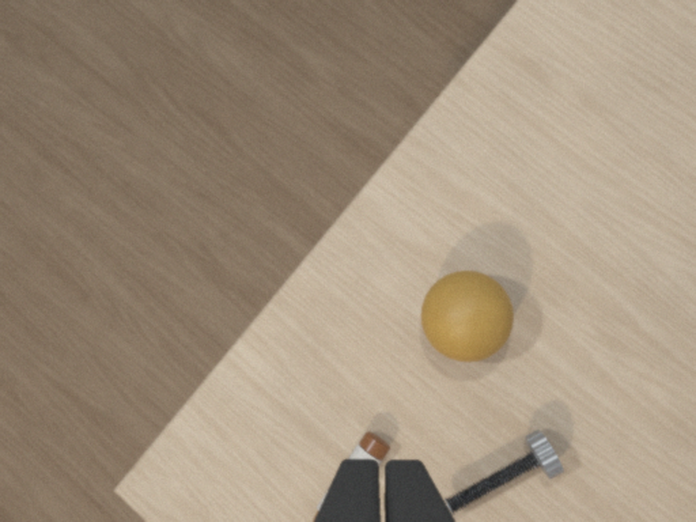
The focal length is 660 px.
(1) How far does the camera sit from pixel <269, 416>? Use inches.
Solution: 17.3
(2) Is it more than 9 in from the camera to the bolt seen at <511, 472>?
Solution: Yes.
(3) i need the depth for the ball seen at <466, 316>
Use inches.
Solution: 15.0
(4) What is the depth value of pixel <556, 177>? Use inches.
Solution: 17.4
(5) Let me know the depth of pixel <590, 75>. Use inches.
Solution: 17.7
